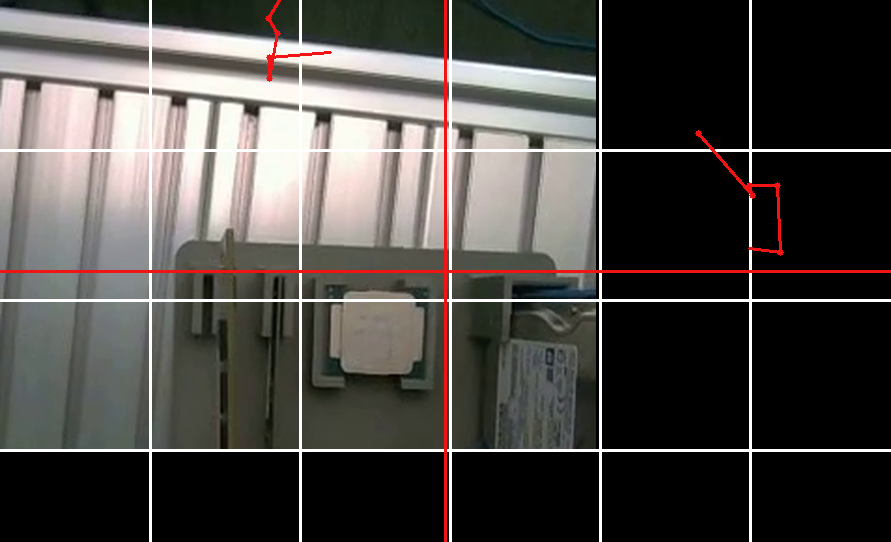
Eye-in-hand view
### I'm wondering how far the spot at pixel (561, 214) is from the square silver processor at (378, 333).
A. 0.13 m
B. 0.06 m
A

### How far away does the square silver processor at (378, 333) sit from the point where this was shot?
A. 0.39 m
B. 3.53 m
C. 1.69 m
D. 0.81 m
A

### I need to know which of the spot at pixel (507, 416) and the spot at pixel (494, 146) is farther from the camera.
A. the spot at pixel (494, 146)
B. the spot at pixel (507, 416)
A

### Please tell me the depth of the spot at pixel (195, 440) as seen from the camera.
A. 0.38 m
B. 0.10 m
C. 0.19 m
A

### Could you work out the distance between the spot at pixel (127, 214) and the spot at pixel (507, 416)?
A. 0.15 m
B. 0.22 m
B

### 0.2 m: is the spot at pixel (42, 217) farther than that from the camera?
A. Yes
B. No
A

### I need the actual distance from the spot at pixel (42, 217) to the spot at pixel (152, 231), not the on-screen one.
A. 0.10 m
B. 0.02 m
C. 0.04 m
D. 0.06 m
D

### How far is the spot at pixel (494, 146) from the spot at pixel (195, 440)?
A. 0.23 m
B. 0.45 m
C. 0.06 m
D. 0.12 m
A

